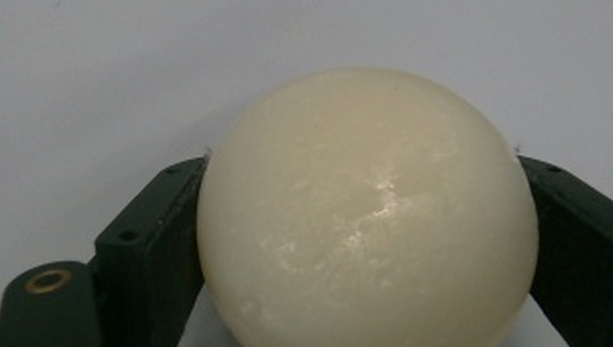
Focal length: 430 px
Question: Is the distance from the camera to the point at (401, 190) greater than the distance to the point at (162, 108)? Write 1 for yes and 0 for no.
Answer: 0

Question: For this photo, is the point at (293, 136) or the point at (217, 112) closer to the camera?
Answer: the point at (293, 136)

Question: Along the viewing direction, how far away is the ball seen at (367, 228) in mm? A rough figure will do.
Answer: 70 millimeters

